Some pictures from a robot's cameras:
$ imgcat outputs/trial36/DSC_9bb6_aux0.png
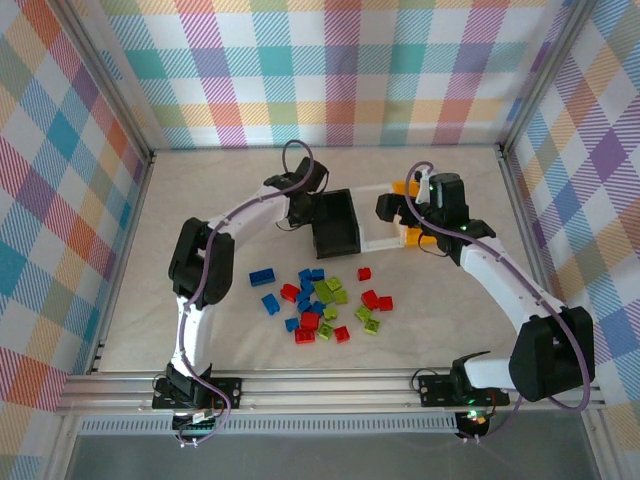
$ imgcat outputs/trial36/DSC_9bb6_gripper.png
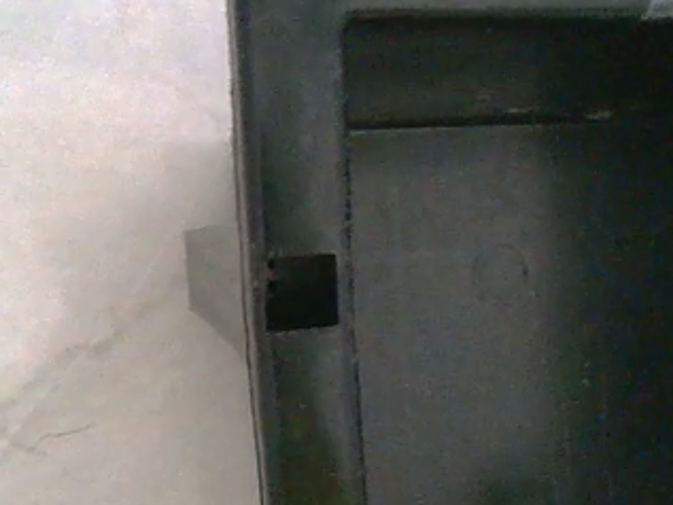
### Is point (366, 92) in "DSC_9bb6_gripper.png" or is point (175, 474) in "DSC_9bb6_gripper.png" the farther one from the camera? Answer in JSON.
{"result": "point (175, 474) in \"DSC_9bb6_gripper.png\""}

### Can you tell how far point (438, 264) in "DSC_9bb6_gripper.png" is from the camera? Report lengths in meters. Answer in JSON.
{"result_m": 0.151}

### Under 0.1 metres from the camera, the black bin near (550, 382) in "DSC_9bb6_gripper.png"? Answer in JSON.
{"result": false}

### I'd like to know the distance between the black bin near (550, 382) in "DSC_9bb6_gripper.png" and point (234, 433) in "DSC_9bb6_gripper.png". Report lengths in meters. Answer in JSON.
{"result_m": 0.060}

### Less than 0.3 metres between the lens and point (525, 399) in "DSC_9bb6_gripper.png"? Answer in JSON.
{"result": true}

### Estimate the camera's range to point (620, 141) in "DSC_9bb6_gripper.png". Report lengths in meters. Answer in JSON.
{"result_m": 0.158}

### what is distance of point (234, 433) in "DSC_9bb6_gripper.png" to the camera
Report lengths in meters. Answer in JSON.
{"result_m": 0.155}

